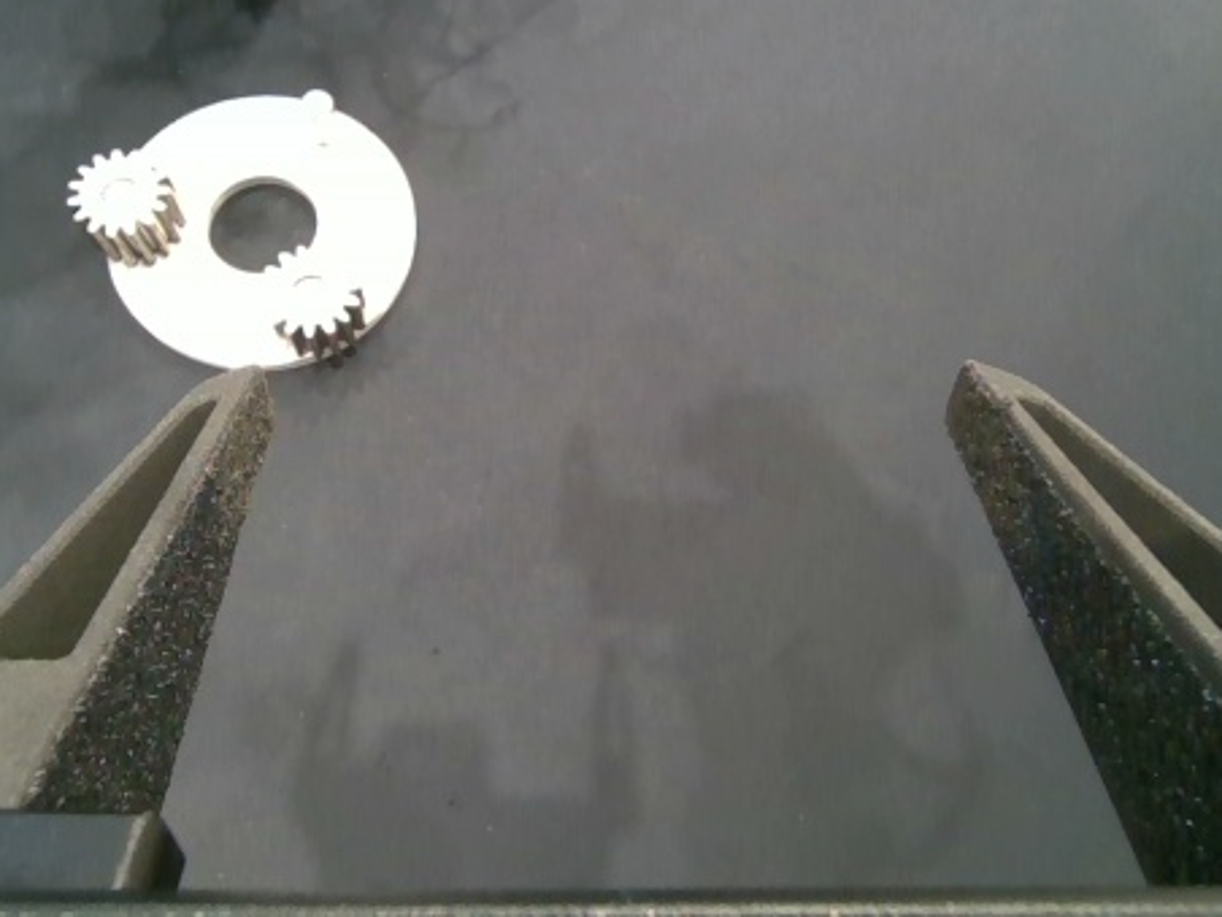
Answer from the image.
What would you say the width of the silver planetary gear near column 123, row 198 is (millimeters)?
49
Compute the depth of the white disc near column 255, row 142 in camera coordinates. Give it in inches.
16.0
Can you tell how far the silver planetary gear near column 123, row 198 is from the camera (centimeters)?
38.0
